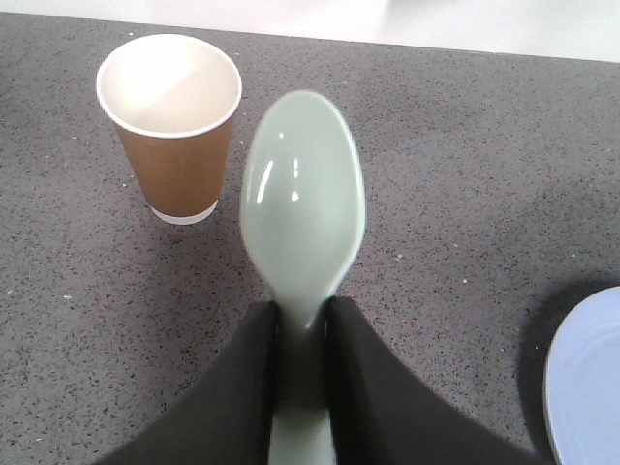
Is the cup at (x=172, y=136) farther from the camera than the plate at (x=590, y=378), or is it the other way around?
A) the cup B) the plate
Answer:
B
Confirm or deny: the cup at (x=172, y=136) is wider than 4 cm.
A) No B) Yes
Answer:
B
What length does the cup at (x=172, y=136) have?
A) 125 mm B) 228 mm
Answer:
A
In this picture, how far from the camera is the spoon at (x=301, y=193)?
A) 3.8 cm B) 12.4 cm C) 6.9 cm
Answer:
B
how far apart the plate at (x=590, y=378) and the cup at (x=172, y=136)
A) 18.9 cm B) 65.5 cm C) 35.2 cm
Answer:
C
